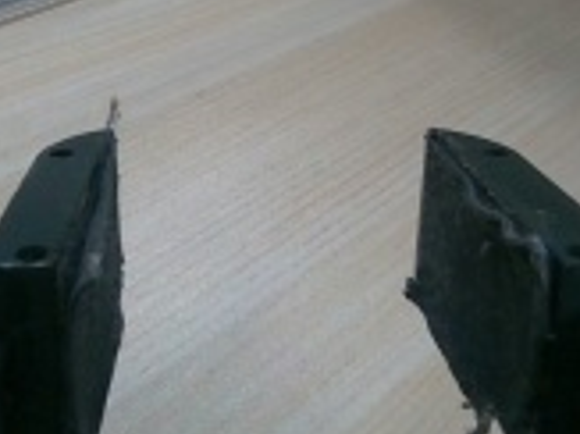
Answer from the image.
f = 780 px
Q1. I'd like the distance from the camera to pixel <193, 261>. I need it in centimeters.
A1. About 16.3cm

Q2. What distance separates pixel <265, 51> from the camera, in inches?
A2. About 8.1in

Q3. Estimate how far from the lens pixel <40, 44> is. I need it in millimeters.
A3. About 182mm

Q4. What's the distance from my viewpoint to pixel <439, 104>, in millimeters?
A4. About 218mm

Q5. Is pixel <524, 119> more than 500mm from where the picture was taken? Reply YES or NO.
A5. NO

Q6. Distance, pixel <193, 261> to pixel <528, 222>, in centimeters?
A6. About 9.4cm

